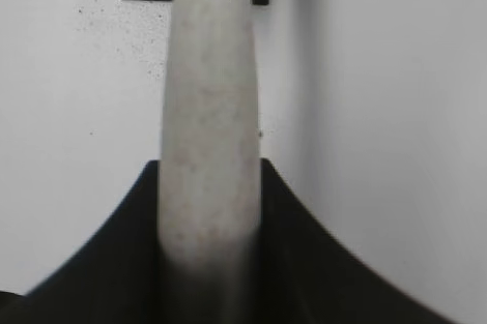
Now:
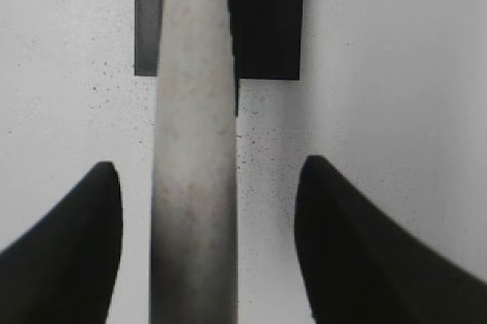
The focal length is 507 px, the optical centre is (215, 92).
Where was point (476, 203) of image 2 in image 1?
[426, 123]
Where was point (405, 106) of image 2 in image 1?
[363, 32]
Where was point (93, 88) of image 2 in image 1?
[79, 11]
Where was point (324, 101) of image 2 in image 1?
[290, 27]
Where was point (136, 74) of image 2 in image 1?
out of view
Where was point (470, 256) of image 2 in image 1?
[422, 173]
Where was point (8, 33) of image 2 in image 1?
out of view
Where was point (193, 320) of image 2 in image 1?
moved
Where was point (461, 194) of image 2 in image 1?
[413, 114]
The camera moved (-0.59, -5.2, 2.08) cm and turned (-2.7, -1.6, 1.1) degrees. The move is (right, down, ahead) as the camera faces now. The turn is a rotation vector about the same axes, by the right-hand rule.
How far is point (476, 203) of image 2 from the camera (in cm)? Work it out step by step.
Same point in image 1: (426, 123)
Lens distortion: small
With the camera's turn undone = (426, 123) rotated by (2.7, 1.6, -1.1) degrees = (443, 95)
Shift in y = 95 - 203 = -108 px
Pixels from centre = 95 - 92 = 3 px
Depth = (focal length * move down - pixels from centre * move ahead) / shift = (507 * (-5.2) - 3 * 2.08) / (-108) = (-2636.4 - 6.24) / (-108) = -2642.64 / (-108) = 24.5 cm
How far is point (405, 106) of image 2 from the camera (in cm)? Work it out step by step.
Same point in image 1: (363, 32)
Lens distortion: small
With the camera's turn undone = (363, 32) rotated by (2.7, 1.6, -1.1) degrees = (378, 4)
Shift in y = 4 - 106 = -102 px
Pixels from centre = 4 - 92 = -88 px
Depth = (focal length * move down - pixels from centre * move ahead) / shift = (507 * (-5.2) - (-88) * 2.08) / (-102) = (-2636.4 - (-183.04)) / (-102) = -2453.36 / (-102) = 24.1 cm
